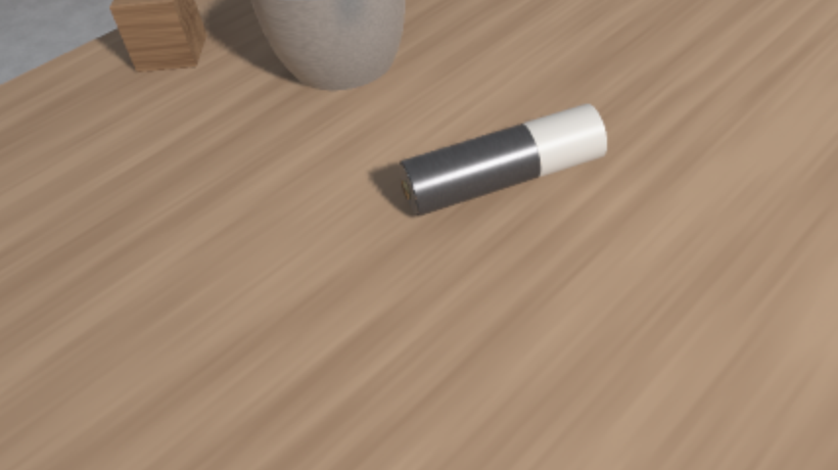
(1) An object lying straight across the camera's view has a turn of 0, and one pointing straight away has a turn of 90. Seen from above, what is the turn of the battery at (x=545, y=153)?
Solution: 19°
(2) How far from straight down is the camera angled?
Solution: 46°
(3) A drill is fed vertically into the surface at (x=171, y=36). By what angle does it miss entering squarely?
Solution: 90°
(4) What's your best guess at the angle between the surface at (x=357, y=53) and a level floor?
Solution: 78°
